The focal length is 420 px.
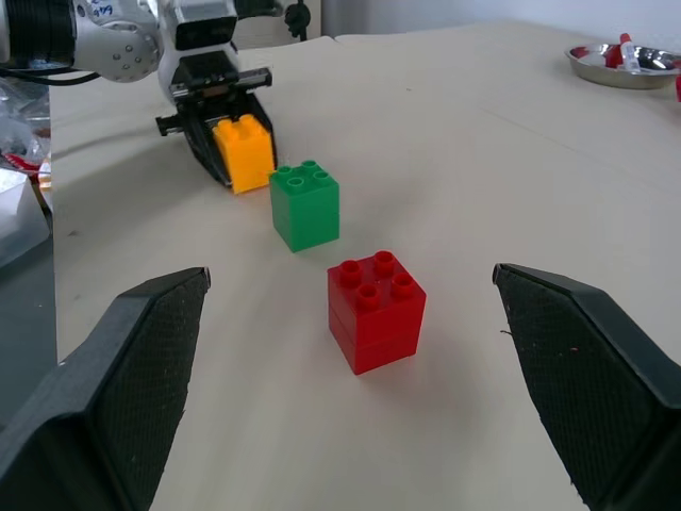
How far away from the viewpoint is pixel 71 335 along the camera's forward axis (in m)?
0.20

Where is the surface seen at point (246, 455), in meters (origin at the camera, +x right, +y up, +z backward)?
(-0.032, -0.073, -0.151)

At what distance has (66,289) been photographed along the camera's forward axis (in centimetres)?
22.2

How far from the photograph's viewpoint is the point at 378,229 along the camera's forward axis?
26.4 cm

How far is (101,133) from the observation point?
1.242 feet

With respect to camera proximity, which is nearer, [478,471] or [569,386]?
[569,386]

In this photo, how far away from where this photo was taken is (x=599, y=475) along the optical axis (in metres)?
0.07

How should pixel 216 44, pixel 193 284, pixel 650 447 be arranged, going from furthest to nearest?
1. pixel 216 44
2. pixel 193 284
3. pixel 650 447

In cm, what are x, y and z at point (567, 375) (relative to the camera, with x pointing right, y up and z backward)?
(4.1, -2.2, -7.4)

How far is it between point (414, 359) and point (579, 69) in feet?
1.64

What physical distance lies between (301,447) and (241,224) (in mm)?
153

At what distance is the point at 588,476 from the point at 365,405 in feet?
0.35

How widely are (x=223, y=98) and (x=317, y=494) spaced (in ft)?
0.92

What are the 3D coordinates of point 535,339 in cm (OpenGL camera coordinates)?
(4.1, -1.7, -8.5)

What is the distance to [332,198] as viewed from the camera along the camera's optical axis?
238mm

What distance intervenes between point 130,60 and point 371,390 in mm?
316

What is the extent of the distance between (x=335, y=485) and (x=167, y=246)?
169mm

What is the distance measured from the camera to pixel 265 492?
14.1cm

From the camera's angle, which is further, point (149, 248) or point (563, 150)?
point (563, 150)

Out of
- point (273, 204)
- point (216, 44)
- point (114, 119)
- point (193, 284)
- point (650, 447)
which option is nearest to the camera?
point (650, 447)

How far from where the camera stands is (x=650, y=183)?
0.999ft

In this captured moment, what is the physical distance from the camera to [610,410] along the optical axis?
64 mm
